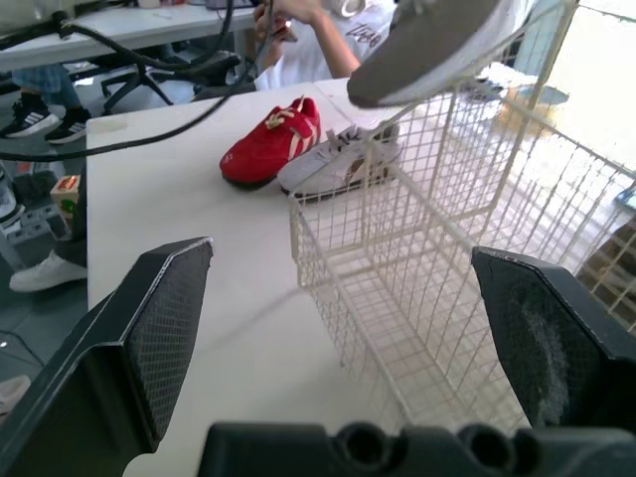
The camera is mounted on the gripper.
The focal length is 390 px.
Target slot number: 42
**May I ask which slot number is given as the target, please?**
Slot 42

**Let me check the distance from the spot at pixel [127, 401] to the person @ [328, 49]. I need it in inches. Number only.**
36

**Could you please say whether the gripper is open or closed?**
The gripper is open.

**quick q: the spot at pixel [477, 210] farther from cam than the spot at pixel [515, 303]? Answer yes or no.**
yes

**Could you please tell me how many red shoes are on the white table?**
One red shoe

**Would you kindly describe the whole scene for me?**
A white table holds a wire basket and a couple of shoes, one red and one grey, while another grey shoe is seen up close above the basket. Black gripper fingers frame the lower part of the view. In the background there are people, another table and dark cables.

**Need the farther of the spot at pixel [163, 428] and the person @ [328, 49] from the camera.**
person @ [328, 49]

